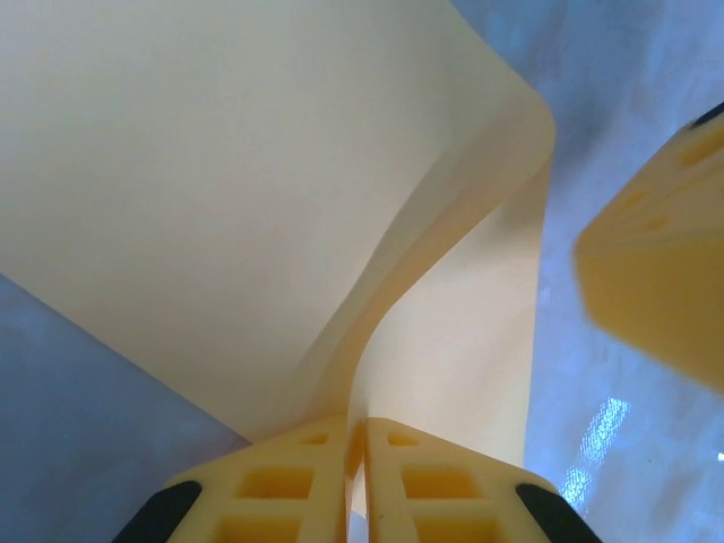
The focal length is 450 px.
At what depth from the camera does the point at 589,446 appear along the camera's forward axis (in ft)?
0.438

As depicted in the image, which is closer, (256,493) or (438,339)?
(256,493)

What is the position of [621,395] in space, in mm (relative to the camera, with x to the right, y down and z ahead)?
(84, 38, 139)

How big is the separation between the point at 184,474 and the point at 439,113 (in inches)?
3.42

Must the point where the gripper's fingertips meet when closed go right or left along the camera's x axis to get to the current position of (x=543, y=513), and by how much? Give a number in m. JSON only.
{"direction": "right", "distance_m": 0.023}

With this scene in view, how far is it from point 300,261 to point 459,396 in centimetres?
5.2

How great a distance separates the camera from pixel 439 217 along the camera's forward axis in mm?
102

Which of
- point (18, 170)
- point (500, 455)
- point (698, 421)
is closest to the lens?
point (18, 170)

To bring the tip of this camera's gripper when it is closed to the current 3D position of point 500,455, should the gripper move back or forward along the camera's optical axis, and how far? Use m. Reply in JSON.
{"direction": "forward", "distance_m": 0.022}

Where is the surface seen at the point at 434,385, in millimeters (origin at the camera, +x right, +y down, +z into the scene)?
(19, 26, 104)

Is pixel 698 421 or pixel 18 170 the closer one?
pixel 18 170

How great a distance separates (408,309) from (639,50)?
11.0 cm

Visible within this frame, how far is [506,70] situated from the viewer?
0.356ft

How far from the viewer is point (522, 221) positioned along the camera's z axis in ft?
0.374

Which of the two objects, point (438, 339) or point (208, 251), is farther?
point (438, 339)

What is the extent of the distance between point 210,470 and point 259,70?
2.72 inches

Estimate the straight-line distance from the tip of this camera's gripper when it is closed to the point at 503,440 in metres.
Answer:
0.045

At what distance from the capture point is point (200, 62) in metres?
0.077

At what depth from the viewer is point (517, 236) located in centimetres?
11.4

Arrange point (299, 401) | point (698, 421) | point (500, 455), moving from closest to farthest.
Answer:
point (299, 401) < point (500, 455) < point (698, 421)

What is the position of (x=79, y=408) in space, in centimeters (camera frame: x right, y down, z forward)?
(-4.5, 2.2, 7.2)

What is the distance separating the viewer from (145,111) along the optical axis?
0.074 metres

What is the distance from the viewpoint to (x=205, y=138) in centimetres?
7.8

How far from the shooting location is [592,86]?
4.85 inches

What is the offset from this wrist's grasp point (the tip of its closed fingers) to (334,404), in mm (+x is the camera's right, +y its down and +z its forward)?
(-5, -7, -1)

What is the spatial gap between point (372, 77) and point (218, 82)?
3.2 centimetres

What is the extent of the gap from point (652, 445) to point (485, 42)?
0.139 m
